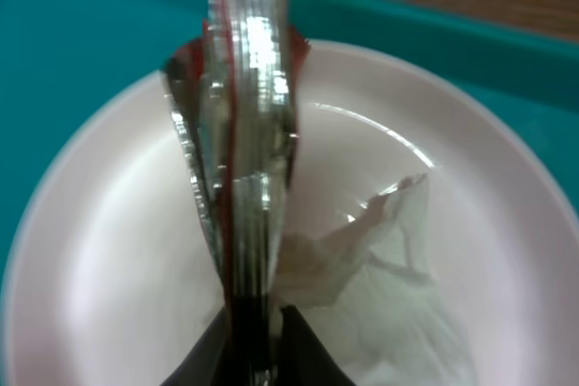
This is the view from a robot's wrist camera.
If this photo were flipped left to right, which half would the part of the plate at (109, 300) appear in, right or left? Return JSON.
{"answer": "right"}
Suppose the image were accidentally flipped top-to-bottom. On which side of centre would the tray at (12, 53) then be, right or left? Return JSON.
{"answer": "left"}
